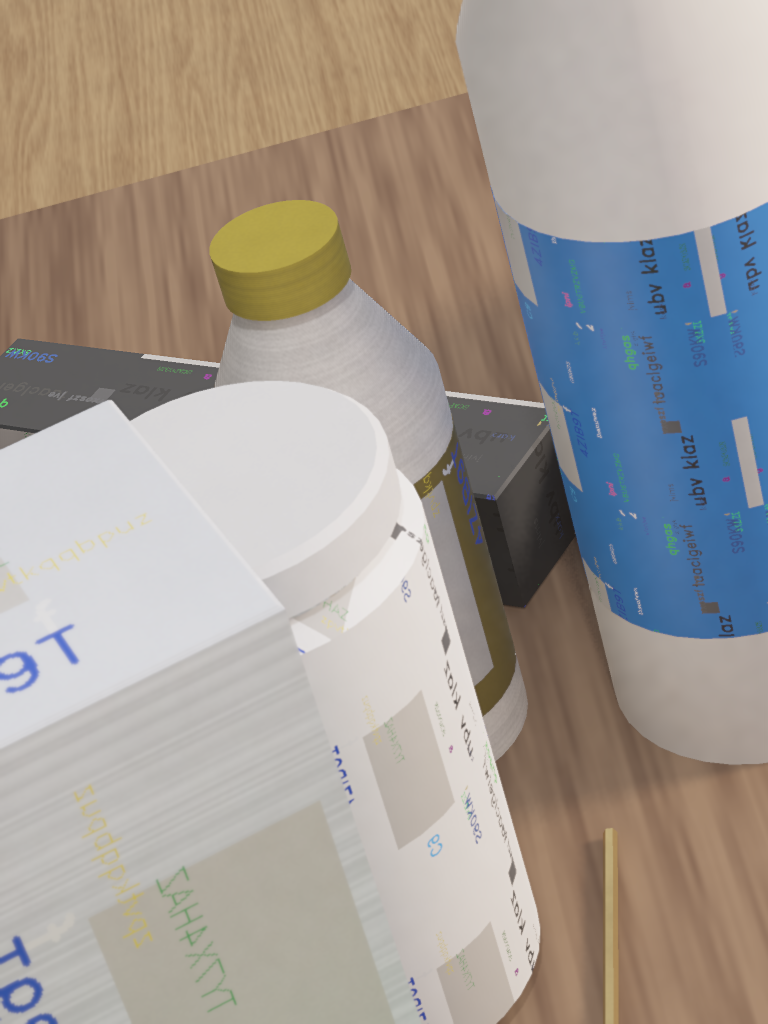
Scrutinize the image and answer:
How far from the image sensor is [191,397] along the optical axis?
586mm

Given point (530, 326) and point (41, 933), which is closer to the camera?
point (41, 933)

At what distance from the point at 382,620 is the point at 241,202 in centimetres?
42.7

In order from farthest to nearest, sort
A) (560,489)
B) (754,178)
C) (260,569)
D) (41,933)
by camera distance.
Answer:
1. (560,489)
2. (754,178)
3. (260,569)
4. (41,933)

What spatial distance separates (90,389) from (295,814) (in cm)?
40.0

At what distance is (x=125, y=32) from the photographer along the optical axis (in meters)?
3.116

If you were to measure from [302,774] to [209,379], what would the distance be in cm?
38.7

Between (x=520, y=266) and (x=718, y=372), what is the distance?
0.163 feet

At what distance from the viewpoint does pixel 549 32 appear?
56.4cm

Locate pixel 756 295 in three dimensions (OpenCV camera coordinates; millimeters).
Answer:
(80, -46, 594)

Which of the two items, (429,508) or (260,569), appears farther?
(429,508)

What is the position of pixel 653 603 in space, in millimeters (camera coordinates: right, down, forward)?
(63, 21, 648)

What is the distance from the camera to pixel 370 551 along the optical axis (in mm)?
546

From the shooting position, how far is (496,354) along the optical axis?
2.755 ft

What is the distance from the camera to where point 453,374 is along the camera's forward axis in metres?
0.836

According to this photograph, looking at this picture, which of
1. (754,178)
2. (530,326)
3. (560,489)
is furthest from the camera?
(560,489)

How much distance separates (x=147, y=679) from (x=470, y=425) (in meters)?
0.356

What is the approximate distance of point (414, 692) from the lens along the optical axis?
1.843 ft

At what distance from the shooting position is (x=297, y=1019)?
0.440m

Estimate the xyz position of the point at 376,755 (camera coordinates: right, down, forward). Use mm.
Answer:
(-2, 49, 560)

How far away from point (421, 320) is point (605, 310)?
270 millimetres

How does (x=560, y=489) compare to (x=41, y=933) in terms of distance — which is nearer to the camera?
(x=41, y=933)

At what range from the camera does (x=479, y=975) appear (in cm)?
60.4
